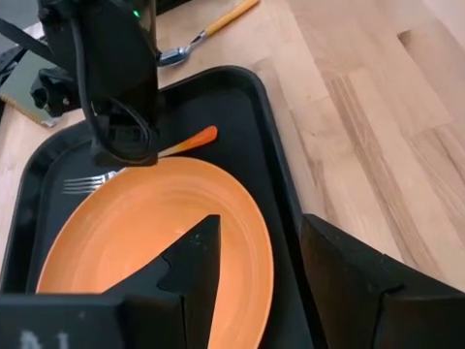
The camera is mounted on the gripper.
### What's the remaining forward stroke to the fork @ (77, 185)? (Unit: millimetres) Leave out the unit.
287

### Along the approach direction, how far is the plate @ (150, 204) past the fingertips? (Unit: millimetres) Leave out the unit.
221

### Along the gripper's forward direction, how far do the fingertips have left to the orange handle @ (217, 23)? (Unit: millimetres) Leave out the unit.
408

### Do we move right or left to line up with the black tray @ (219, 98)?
left

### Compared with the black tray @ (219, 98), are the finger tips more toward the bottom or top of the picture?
bottom

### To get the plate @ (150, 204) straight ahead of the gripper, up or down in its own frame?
down

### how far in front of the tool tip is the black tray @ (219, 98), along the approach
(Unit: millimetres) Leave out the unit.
309

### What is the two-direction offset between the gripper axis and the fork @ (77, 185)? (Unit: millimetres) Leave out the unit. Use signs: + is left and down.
(221, 96)

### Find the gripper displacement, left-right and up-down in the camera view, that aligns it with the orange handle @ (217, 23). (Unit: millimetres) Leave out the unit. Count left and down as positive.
(39, -110)

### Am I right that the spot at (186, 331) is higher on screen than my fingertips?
no

